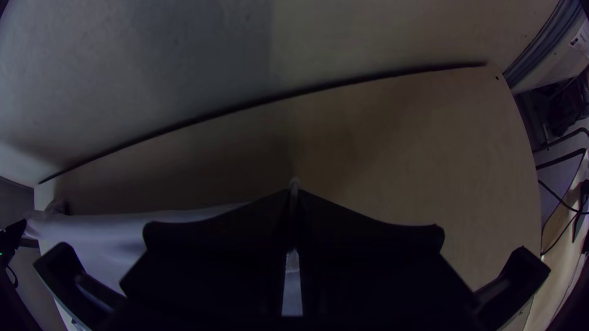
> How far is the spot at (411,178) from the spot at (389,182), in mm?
21 mm
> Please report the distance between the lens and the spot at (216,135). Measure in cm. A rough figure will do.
19 cm
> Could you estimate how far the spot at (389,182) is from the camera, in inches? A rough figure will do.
6 in
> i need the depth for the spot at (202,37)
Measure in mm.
124 mm
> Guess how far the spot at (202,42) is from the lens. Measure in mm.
128 mm
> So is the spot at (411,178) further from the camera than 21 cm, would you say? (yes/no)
no
